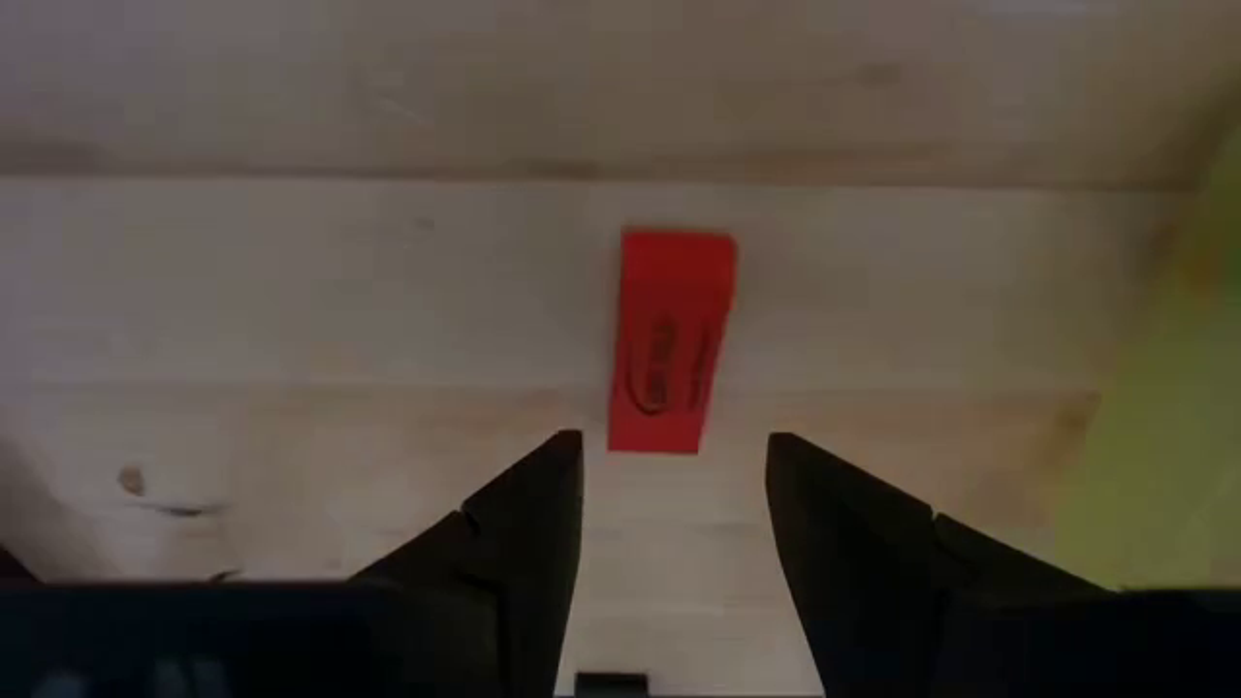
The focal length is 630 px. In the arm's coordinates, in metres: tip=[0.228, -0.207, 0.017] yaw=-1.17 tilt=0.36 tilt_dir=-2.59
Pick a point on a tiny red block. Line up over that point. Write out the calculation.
Tiny red block: at (671, 340)
Spot straight below the gripper: (669, 384)
Error right in the picture ≈ -0.001 m
Error up in the picture ≈ 0.010 m
Picture right, in the arm's axes = (cos(yaw), sin(yaw)) = (cos(-1.17), sin(-1.17)) = (0.390, -0.921)
Picture up, in the arm's axes = (-sin(yaw), cos(yaw)) = (0.921, 0.390)
Move = error right × picture right + error up × picture up = -0.001 × (0.390, -0.921) + 0.010 × (0.921, 0.390) = (0.009, 0.005) m
Goal = tip + move = (0.228, -0.207) + (0.009, 0.005) = (0.237, -0.202) m
Length of the move = √(0.009² + 0.005²) = 0.010 m
Lined up to begin with (within 0.02 m)? 0.010 < 0.02, so yes
